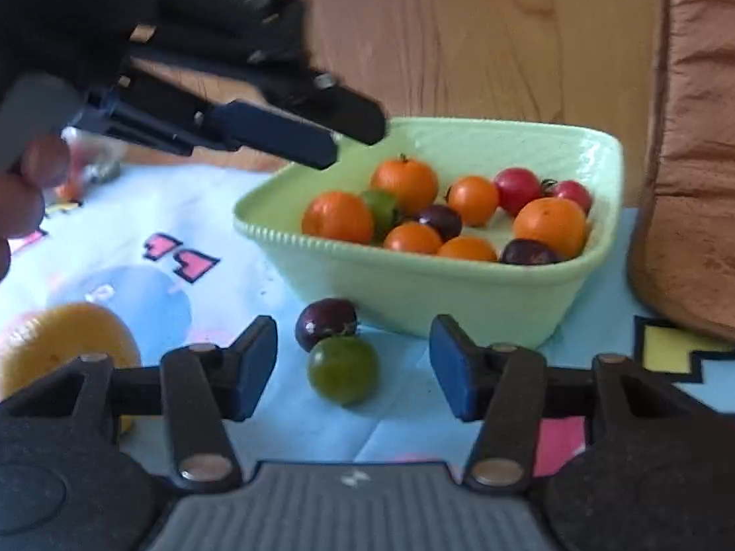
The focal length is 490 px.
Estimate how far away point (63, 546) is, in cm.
3.8
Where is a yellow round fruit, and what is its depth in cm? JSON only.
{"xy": [49, 339], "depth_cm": 15.1}
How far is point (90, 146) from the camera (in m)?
0.467
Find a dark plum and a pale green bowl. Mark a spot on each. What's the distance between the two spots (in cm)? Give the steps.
Dark plum: pixel (328, 317), depth ~ 19.9 cm
Pale green bowl: pixel (397, 291), depth ~ 18.3 cm
Offset in the image plane ~ 3.0 cm
Depth offset = 19.9 - 18.3 = 1.6 cm
Total distance = sqrt(offset in the image plane**2 + depth offset**2) = sqrt(3.0**2 + 1.6**2) = 3.4 cm
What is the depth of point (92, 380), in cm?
7.4
